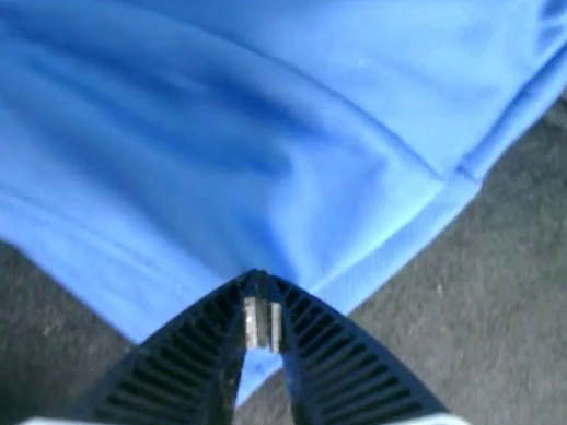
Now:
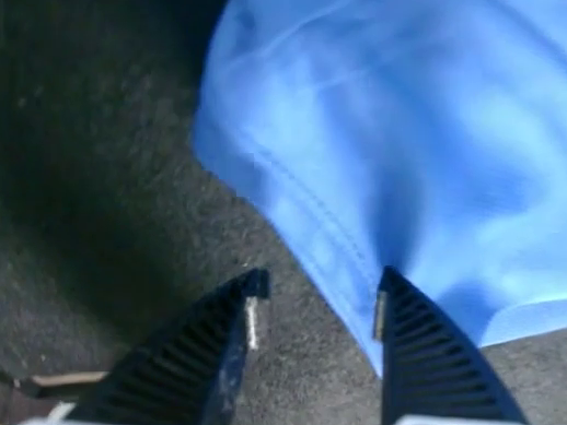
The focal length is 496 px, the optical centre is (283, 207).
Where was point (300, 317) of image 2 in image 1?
hidden
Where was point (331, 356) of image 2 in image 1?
hidden
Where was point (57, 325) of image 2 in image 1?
out of view
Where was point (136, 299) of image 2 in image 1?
out of view
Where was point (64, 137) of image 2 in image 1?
out of view
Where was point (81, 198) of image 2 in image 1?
out of view
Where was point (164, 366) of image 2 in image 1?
on the gripper
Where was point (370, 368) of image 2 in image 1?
hidden
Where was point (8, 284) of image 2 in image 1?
out of view
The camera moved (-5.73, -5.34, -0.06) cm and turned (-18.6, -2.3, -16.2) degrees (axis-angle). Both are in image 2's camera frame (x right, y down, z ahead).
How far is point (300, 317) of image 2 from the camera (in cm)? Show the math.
Match in image 1: hidden, so can't triangulate
Estimated depth ≈ 17.5 cm
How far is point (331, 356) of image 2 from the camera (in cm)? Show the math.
Match in image 1: hidden, so can't triangulate
Estimated depth ≈ 18.3 cm
